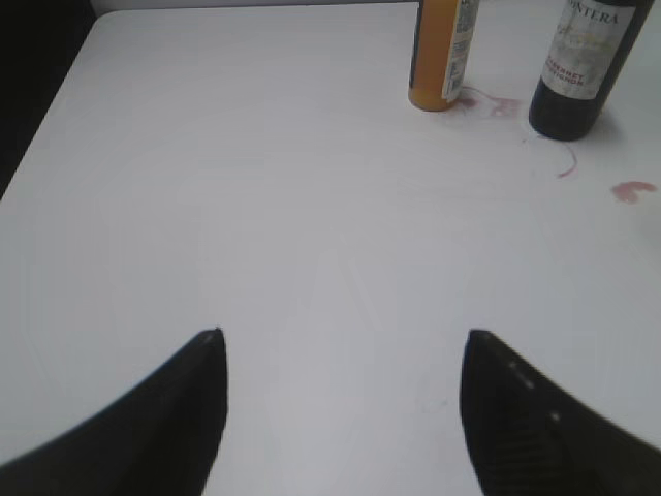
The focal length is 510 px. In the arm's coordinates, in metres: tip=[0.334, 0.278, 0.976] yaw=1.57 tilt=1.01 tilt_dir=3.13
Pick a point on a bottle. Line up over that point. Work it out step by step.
Bottle: at (597, 31)
Where the gripper would land: below the image
Gap right in the image: about 0.194 m
Gap up in the image: about 0.308 m
Image right, in the arm's axes = (cos(yaw), sin(yaw)) = (cos(1.57), sin(1.57)) = (0.001, 1.000)
Image up, in the arm's axes = (-sin(yaw), cos(yaw)) = (-1.000, 0.001)
Move = gap right * image right + gap up * image up = 0.194 * (0.001, 1.000) + 0.308 * (-1.000, 0.001) = (-0.308, 0.194) m
Goal = tip + move = (0.334, 0.278) + (-0.308, 0.194) = (0.026, 0.472) m
Length of the move = sqrt((-0.308)^2 + 0.194^2) = 0.364 m
Lined up before the move (within 0.02 m)? 0.364 >= 0.02, so no
